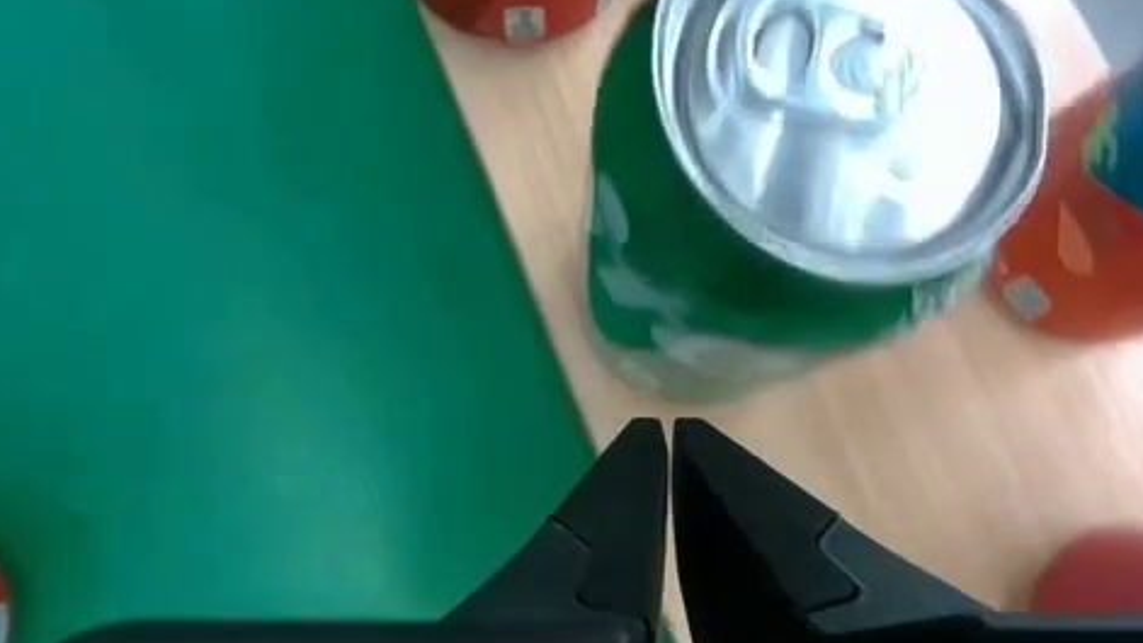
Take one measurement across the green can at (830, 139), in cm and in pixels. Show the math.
True span ≈ 6.0 cm
Opposite edges: (595, 139), (1044, 139)
Span in pixels = 1044 − 595 = 449 px
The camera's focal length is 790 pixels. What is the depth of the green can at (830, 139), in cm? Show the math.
Distance = focal length × true span ÷ span in pixels = 790 × 6.0 ÷ 449 = 10.6 cm
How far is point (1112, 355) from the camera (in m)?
0.230
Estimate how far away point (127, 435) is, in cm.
24.3
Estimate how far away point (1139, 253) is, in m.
0.172
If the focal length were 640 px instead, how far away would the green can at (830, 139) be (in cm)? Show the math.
Distance = focal length × true span ÷ span in pixels = 640 × 6.0 ÷ 449 = 8.6 cm
